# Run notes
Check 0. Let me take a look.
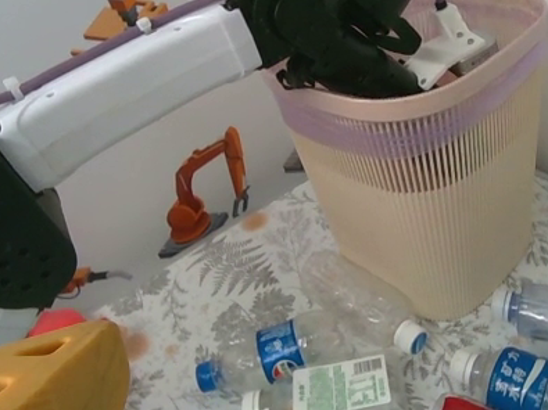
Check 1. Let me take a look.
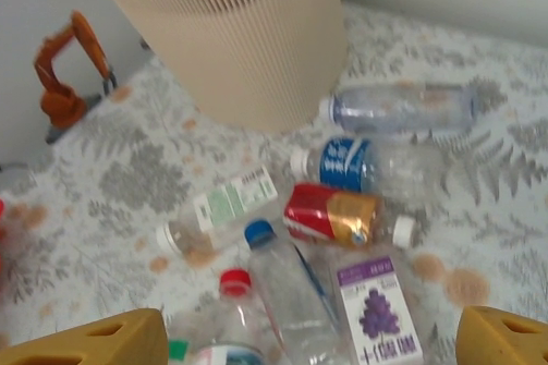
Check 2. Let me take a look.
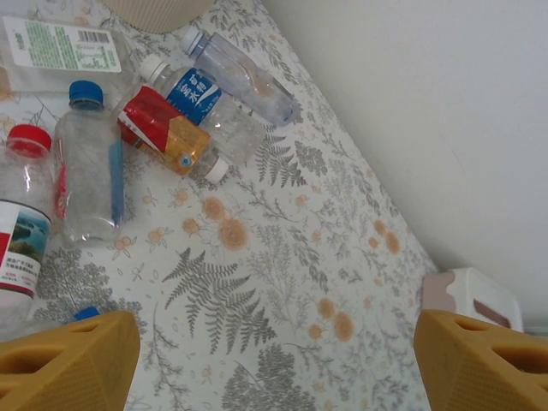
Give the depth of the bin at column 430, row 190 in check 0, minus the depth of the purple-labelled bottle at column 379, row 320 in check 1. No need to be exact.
13 centimeters
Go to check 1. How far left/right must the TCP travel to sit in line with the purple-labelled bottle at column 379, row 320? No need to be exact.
Right by 6 centimeters
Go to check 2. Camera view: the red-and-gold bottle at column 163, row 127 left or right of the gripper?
Left
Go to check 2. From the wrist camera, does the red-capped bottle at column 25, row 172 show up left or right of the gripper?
Left
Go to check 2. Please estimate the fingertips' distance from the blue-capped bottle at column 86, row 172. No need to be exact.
Around 27 centimeters
